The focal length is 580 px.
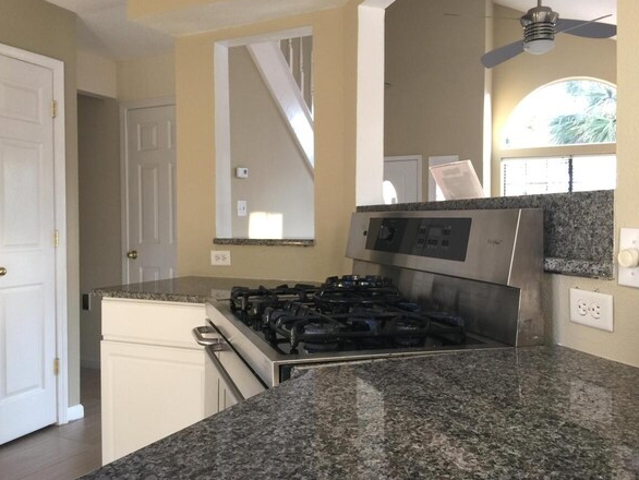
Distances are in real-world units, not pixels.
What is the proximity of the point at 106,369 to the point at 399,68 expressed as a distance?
5.27 metres

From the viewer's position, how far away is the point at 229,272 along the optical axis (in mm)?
2712

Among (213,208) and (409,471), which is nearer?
(409,471)

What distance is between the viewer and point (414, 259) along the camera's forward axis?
1.70m

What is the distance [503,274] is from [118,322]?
1511 millimetres

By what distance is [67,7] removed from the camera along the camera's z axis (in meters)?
3.43

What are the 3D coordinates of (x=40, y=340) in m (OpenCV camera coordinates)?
(-1.63, 0.59, 3.40)

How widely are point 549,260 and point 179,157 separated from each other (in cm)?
205

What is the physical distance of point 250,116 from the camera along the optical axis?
3.85 metres

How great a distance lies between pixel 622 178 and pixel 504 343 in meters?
0.42

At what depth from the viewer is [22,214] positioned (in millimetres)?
3239

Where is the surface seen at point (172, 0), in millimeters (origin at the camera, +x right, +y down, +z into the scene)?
(-618, -1009, 2441)

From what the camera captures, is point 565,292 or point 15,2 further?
point 15,2

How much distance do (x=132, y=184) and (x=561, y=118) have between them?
15.0 feet

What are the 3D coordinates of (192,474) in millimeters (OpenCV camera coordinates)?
(-127, 233, 579)

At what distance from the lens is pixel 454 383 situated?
92 centimetres

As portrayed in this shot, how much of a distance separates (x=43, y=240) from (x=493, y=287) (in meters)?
2.87

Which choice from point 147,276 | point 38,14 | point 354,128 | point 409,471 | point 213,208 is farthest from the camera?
point 147,276

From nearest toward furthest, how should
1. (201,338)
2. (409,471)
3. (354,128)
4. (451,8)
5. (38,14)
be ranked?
1. (409,471)
2. (201,338)
3. (354,128)
4. (38,14)
5. (451,8)

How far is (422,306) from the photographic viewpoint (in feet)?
5.45

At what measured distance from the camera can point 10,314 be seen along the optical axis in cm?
318

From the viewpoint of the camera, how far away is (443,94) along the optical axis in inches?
248

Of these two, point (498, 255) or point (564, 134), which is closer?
point (498, 255)
